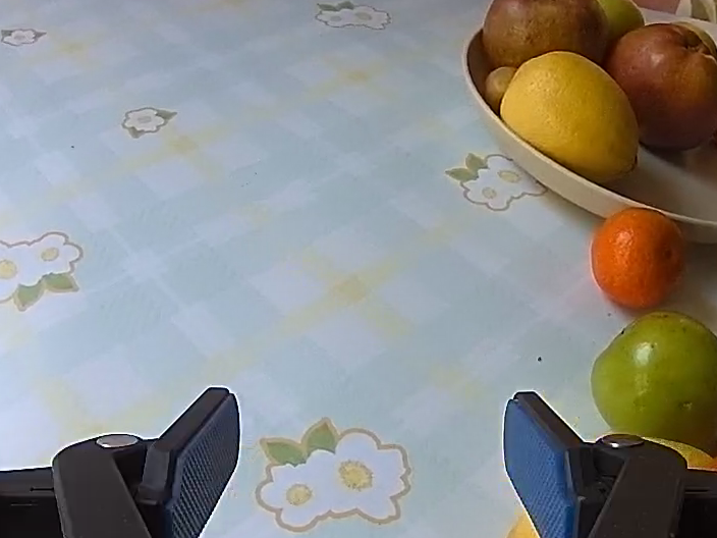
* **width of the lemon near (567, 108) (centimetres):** 6
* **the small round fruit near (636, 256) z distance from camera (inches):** 11
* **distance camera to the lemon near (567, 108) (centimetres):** 30
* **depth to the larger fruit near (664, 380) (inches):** 8
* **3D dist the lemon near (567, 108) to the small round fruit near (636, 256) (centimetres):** 7
